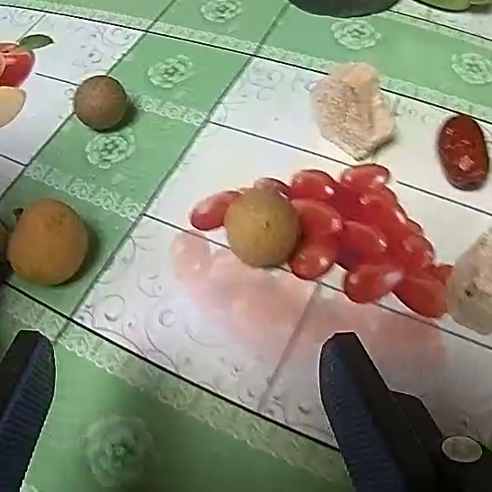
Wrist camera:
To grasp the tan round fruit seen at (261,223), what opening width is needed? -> about 2.3 cm
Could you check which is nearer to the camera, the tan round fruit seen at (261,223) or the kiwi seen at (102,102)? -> the tan round fruit
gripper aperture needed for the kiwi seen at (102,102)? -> about 2.3 cm
